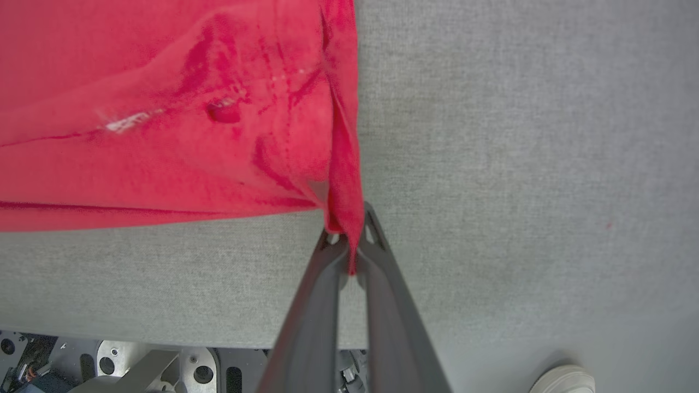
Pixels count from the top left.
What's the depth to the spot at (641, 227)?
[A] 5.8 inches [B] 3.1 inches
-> [A] 5.8 inches
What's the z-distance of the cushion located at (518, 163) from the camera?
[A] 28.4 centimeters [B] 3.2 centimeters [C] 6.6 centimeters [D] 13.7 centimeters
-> [D] 13.7 centimeters
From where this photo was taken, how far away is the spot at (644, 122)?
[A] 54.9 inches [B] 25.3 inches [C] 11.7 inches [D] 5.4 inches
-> [D] 5.4 inches
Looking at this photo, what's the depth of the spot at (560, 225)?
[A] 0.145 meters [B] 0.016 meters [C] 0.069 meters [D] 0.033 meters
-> [A] 0.145 meters
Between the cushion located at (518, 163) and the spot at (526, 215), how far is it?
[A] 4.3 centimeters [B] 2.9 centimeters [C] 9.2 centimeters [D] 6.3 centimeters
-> [B] 2.9 centimeters
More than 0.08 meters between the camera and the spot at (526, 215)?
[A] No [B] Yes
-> [B] Yes
